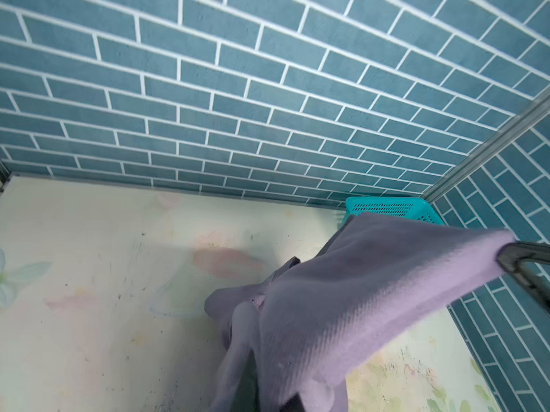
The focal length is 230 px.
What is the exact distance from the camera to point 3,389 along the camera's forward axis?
301mm

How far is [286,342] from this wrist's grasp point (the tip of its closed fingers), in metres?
0.021

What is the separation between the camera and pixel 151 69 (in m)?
0.397

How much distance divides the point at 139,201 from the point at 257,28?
16.44 inches

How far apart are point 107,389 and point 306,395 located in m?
0.439

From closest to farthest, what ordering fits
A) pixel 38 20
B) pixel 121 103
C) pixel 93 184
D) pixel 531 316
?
pixel 38 20
pixel 121 103
pixel 93 184
pixel 531 316

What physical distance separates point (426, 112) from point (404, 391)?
600mm

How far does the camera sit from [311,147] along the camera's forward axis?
0.589 m

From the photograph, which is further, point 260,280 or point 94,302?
point 260,280

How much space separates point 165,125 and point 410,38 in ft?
1.609

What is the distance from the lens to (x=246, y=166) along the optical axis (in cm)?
59.5

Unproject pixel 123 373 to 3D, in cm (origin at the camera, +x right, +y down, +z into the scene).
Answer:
(-24.6, 25.4, 35.6)

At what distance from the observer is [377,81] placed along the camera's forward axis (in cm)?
48.6

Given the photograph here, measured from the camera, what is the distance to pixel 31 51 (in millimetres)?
354

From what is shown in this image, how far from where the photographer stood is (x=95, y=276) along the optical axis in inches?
16.42

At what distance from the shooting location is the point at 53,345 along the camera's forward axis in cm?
34.5

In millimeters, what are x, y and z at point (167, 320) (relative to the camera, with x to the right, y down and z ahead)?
(-202, 201, 419)

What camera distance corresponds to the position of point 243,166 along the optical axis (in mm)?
593

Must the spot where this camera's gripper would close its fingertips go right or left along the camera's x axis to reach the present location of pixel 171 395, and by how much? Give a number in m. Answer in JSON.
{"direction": "left", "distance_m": 0.168}

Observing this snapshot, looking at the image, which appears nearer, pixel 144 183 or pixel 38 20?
pixel 38 20

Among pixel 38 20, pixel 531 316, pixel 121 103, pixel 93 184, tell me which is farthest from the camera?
pixel 531 316

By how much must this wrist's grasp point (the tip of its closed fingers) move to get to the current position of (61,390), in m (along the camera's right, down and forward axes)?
(-0.315, 0.203, 0.228)

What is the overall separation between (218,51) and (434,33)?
38.8cm

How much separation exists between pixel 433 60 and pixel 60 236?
80.4 cm

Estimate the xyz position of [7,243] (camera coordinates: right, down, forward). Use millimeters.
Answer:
(-486, 63, 398)

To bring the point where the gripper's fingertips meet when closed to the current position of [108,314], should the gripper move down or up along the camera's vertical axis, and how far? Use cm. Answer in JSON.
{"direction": "down", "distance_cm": 12.6}

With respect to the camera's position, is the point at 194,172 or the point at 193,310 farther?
the point at 194,172
